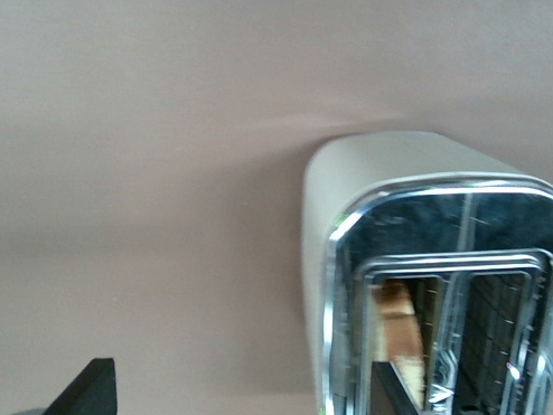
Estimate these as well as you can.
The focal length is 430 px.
I need the actual distance from the spot at (213, 110) to the spot at (16, 123), not the on-screen one. In m, please. Use a full sentence.
Answer:
A string stretched from the spot at (213, 110) to the spot at (16, 123) would measure 0.182 metres.
How far is the toaster at (364, 213) from me, looking through this camera in m? Use a full sentence.
Answer:
The toaster at (364, 213) appears at a camera distance of 0.240 metres.
What's the distance from my viewpoint to the spot at (245, 343) in m? Use a full sentence.
Answer:
From the lens, the spot at (245, 343) is about 0.475 metres away.
Do you have the bread in sight? Yes or no?
Answer:
yes
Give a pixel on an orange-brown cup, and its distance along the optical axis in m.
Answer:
There isn't an orange-brown cup in this view.
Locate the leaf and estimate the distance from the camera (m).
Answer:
There isn't a leaf in this view.
